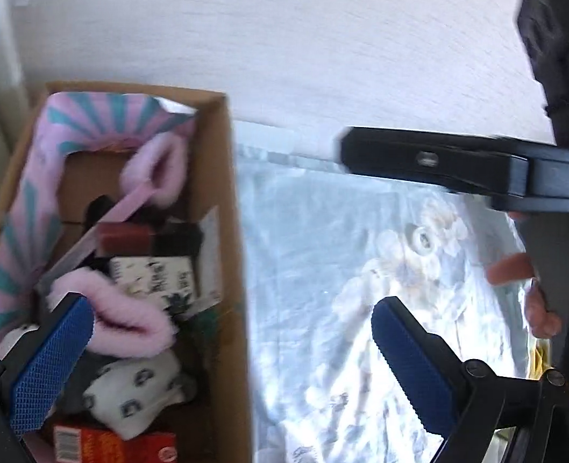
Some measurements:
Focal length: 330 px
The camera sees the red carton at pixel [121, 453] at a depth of 18.2 cm.
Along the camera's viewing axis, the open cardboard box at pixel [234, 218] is 22.7 cm out.
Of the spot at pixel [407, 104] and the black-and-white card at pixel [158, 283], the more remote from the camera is the spot at pixel [407, 104].
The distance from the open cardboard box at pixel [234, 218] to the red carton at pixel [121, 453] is 19.6 cm.
